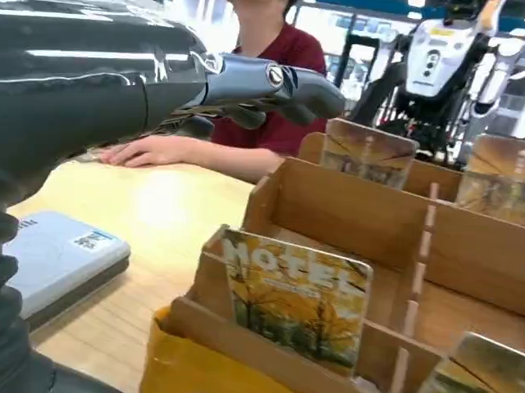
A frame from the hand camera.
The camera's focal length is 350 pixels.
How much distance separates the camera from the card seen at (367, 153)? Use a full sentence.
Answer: The distance from the camera to the card seen at (367, 153) comes out to 21.7 centimeters.
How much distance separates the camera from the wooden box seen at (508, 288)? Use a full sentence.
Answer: The distance from the camera to the wooden box seen at (508, 288) comes out to 20.3 centimeters.
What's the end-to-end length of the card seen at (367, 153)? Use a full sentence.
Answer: The span of the card seen at (367, 153) along its longest direction is 5.3 centimeters.
